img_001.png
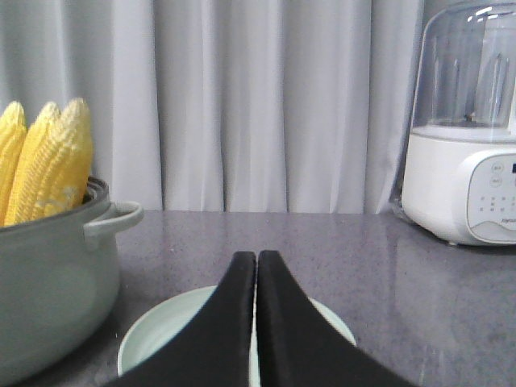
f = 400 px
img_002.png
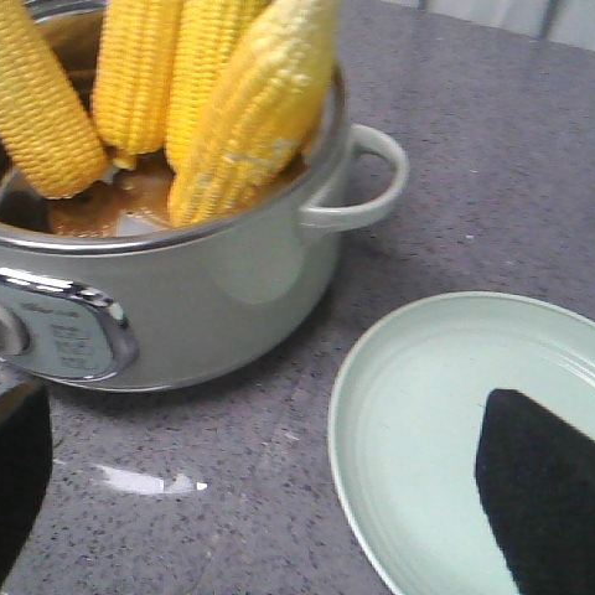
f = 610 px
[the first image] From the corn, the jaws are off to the right as seen in the photo.
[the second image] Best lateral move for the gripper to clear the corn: right.
